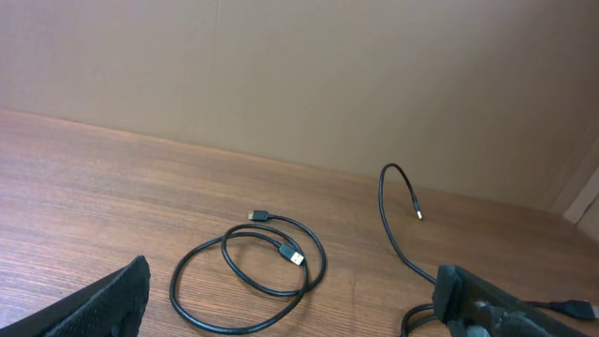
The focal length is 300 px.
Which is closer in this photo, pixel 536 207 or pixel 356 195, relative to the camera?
pixel 356 195

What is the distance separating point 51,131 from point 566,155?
1.004 m

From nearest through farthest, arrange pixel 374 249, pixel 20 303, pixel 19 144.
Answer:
pixel 20 303 < pixel 374 249 < pixel 19 144

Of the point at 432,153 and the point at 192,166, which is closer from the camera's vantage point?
the point at 192,166

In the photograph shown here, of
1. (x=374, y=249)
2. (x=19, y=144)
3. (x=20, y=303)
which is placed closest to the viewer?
(x=20, y=303)

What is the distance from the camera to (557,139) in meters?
0.580

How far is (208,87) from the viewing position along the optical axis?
593 mm

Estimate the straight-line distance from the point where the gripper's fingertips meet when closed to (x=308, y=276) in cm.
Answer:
27.0

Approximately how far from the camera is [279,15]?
52.9cm

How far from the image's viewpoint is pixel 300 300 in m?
0.310

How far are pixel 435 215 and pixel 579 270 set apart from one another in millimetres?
214

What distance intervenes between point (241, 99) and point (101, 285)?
1.807 ft

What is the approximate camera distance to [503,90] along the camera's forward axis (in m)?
0.552

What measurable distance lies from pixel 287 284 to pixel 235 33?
1.442ft

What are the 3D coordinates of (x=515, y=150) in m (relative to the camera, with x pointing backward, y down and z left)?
(-0.595, -0.034, -0.432)

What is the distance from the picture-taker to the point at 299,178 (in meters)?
0.581

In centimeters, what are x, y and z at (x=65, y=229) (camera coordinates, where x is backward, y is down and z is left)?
(-35.4, 7.3, 27.1)

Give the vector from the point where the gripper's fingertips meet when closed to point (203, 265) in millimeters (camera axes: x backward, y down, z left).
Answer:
(-247, 76, 105)

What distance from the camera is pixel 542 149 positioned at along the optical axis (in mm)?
590

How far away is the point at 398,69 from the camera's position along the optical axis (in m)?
0.551

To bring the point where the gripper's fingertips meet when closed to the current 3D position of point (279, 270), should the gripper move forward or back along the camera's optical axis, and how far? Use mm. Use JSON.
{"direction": "forward", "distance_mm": 261}

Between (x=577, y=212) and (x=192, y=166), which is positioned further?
(x=577, y=212)

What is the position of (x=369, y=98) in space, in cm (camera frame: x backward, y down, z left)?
(-57.7, -13.1, -13.8)

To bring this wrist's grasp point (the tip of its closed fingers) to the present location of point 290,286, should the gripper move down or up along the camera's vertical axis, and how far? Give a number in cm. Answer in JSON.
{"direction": "down", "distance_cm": 9.7}

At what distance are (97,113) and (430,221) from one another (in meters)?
0.690

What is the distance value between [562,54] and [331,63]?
397mm

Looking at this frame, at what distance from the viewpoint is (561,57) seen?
1.714ft
